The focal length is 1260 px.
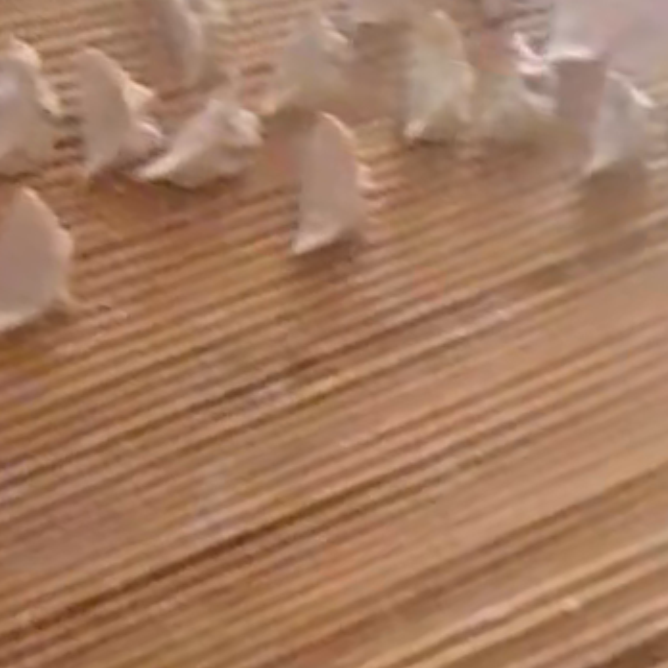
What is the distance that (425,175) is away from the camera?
1.999 ft

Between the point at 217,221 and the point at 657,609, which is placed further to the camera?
the point at 217,221

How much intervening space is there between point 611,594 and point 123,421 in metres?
0.227

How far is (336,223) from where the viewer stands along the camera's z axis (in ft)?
1.961

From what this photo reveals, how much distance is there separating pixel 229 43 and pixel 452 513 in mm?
244

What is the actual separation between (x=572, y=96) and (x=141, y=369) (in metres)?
0.245

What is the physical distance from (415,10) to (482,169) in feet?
0.298

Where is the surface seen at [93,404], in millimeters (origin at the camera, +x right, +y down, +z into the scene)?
(-105, 31, 564)

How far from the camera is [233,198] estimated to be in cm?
59.6

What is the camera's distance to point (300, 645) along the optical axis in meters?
0.529

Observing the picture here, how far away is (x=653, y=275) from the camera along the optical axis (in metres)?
0.590

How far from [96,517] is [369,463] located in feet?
0.393

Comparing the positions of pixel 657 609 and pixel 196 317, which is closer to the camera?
pixel 657 609

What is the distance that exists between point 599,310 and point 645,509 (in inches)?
3.88

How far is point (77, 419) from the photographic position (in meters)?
0.561

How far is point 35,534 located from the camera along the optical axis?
541 millimetres

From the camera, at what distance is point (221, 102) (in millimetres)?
601

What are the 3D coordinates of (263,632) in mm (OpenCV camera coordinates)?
(-30, 127, 532)

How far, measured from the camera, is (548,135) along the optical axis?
612 mm

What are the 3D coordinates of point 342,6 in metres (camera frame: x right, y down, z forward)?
(0.005, -0.162, 0.638)
